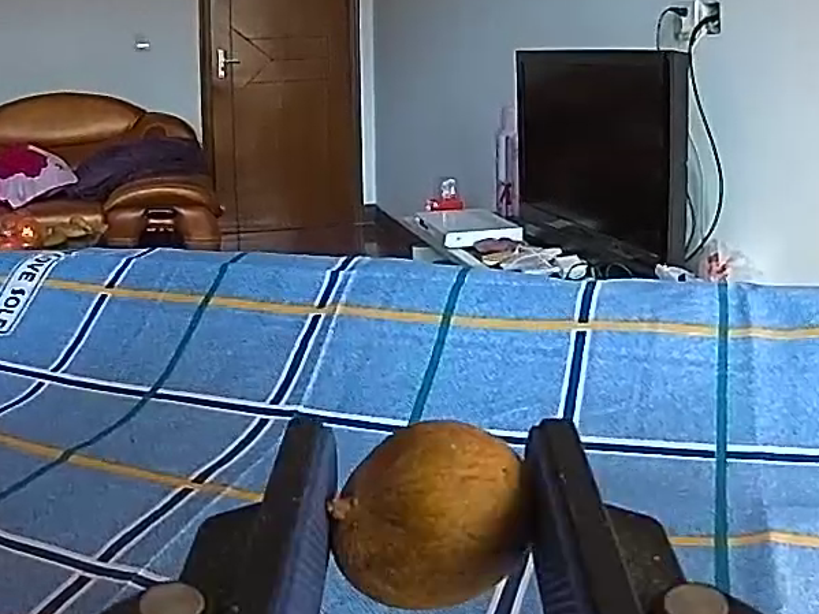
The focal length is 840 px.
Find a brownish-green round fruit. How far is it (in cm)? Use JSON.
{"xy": [431, 523], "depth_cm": 10.3}
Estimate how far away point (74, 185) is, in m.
3.40
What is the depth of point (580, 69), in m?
1.95
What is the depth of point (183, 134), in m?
3.93
